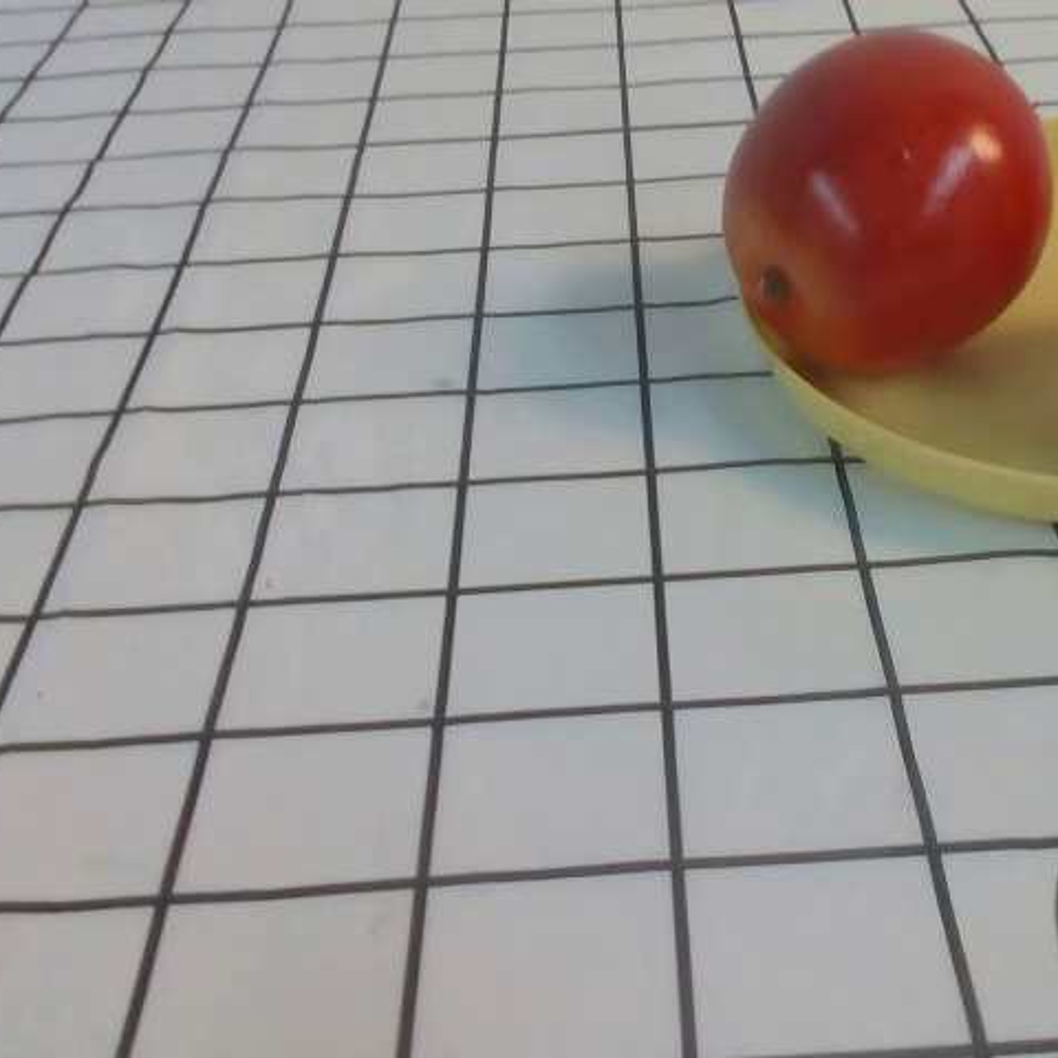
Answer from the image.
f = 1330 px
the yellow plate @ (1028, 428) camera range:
34.0 centimetres
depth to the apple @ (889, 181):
30.8 centimetres
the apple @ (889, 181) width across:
8.0 centimetres
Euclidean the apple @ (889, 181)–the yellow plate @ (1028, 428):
7.5 centimetres
